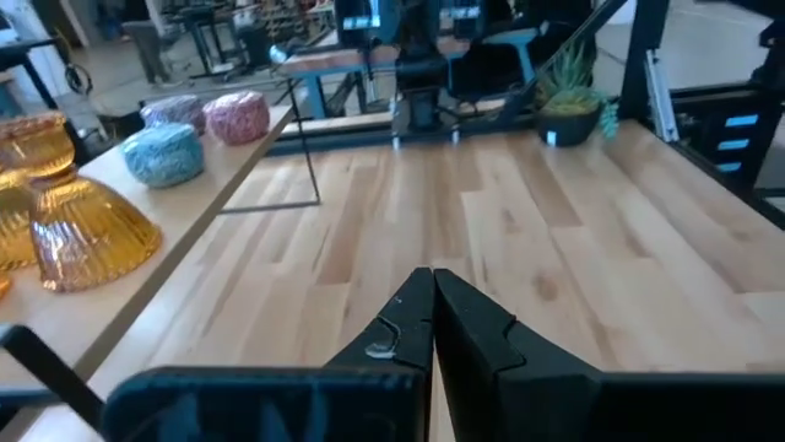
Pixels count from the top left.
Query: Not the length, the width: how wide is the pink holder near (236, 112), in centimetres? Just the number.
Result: 6.0
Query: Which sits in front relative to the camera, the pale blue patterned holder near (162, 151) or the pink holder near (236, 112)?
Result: pale blue patterned holder
